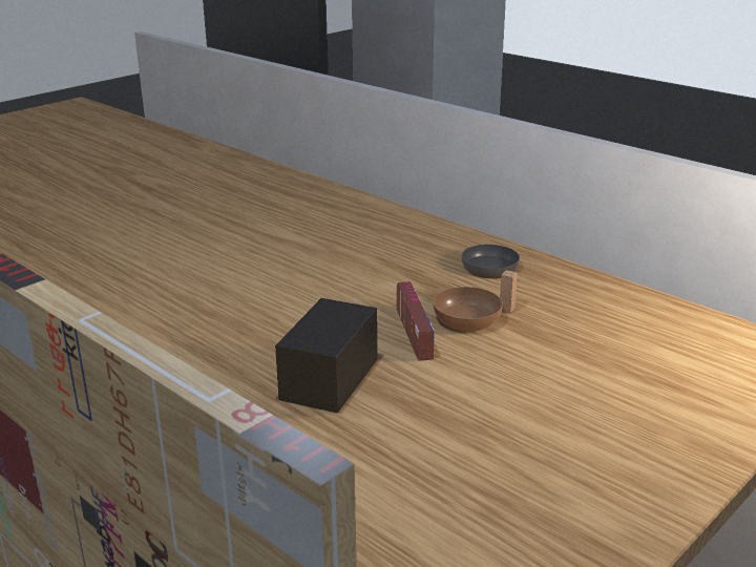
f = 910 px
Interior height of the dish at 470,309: 22 mm
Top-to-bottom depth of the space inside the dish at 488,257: 17 mm
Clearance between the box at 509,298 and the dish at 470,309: 5 mm
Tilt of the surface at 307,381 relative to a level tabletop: 90°
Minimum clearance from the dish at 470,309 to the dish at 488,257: 79 mm
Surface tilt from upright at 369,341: 0°
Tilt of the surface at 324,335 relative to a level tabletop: 0°
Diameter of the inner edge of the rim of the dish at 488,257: 84 mm
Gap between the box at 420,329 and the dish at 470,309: 22 mm
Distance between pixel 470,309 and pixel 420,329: 148 mm
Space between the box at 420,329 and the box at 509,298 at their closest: 118 mm
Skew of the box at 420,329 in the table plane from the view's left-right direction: 80°
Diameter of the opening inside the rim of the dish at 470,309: 90 mm
